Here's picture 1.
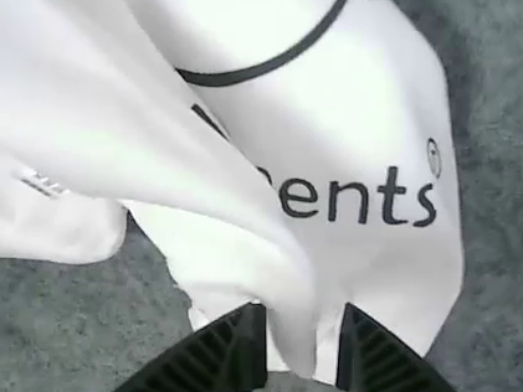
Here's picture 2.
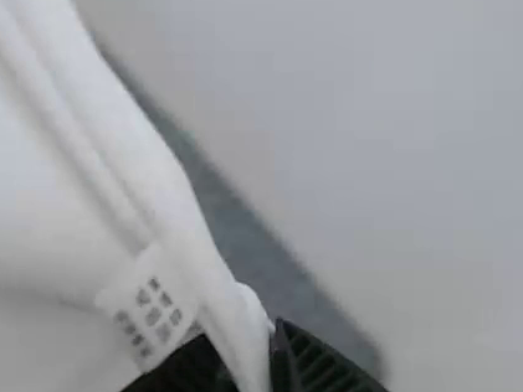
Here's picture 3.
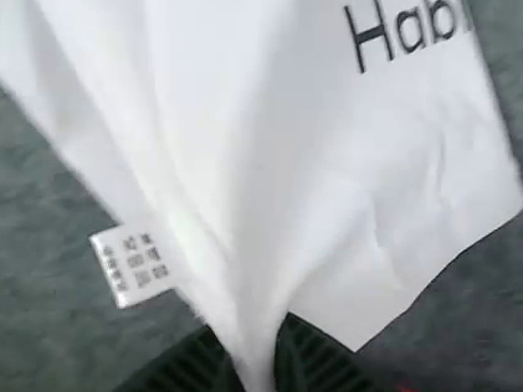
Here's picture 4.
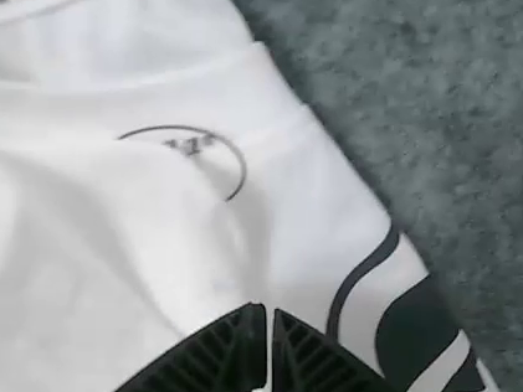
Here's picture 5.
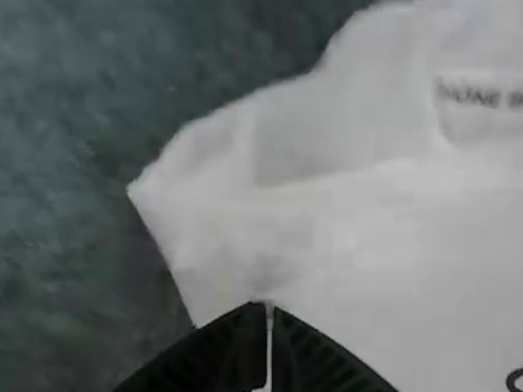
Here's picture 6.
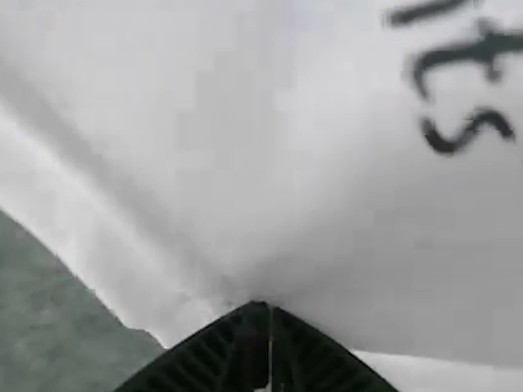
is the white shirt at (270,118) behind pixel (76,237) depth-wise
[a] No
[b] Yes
a
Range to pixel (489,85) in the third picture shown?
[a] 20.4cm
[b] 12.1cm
a
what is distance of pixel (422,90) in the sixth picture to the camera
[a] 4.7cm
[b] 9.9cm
b
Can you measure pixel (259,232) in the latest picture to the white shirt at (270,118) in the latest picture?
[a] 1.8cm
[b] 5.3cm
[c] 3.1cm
c
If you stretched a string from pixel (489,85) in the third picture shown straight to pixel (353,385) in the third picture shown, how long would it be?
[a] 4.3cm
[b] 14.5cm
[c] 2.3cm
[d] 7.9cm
b
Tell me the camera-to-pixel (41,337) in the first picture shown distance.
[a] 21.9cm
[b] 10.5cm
a
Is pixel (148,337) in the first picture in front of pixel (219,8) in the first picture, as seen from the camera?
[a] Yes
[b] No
b
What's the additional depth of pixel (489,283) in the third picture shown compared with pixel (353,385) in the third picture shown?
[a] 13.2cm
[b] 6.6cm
a
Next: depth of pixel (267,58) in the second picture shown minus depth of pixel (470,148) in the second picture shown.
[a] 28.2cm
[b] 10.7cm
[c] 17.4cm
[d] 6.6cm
d
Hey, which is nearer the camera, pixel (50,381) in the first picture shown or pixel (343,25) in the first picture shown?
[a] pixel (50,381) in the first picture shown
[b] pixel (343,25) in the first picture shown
b
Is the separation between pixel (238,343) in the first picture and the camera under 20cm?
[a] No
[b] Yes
b
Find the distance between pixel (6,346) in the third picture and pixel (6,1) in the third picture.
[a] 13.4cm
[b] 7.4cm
a
